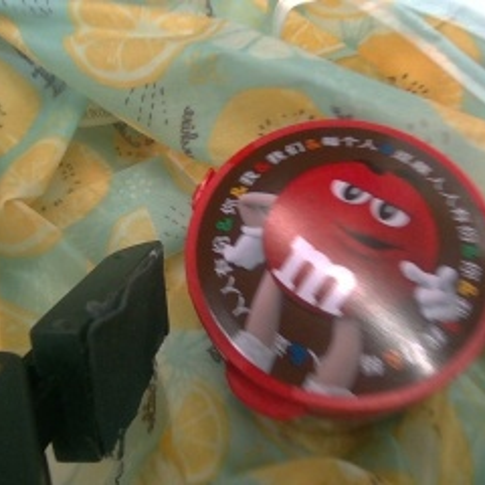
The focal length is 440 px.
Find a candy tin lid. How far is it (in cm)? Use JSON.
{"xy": [344, 251], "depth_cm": 8.4}
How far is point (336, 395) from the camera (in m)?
0.07
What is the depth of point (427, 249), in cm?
8.4
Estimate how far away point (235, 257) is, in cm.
8.5
